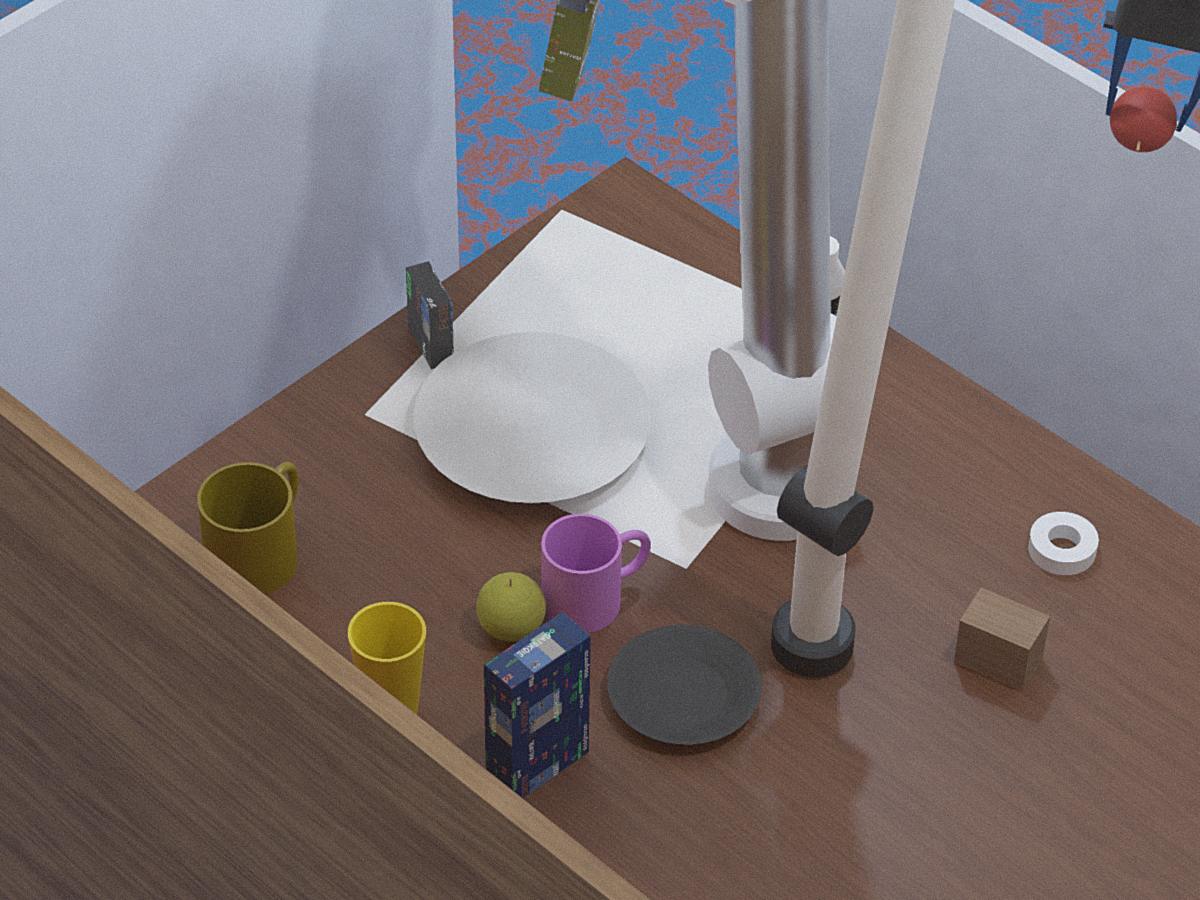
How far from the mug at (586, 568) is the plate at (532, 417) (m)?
0.22 m

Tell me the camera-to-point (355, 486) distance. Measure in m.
3.19 m

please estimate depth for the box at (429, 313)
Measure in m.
3.25 m

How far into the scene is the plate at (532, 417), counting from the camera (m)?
3.25 m

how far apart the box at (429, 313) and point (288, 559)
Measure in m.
0.32 m

